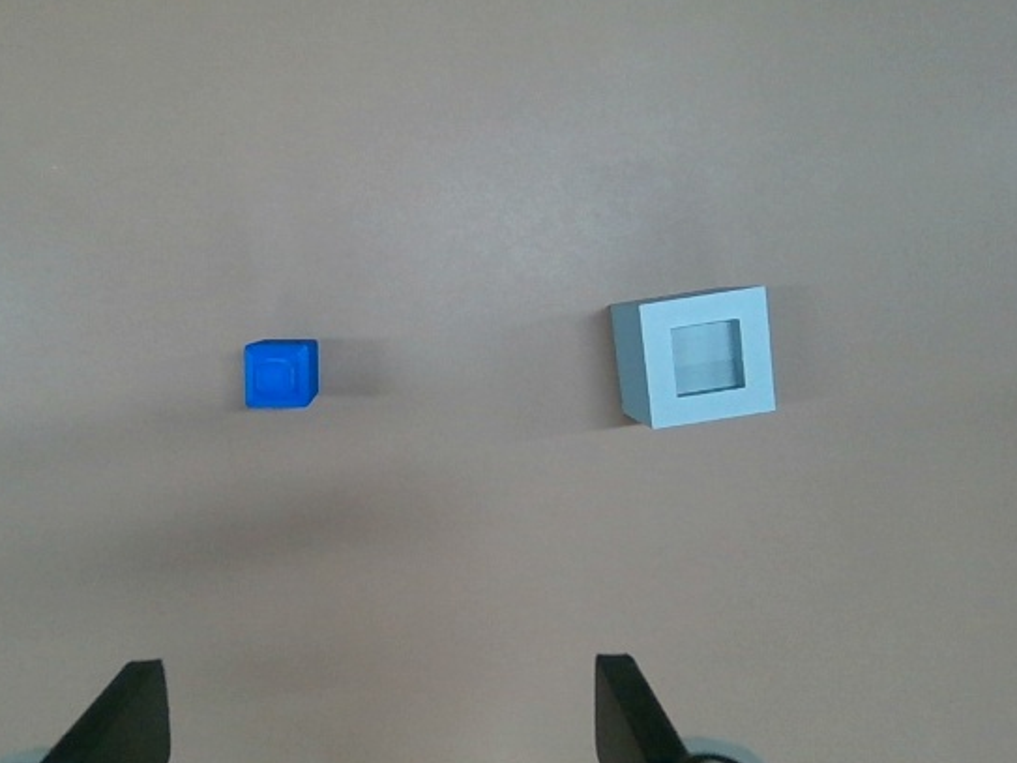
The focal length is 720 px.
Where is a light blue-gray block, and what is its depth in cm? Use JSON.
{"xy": [693, 351], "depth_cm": 51.5}
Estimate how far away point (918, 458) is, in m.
0.606
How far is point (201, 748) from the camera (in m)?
0.634
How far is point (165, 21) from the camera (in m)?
0.546
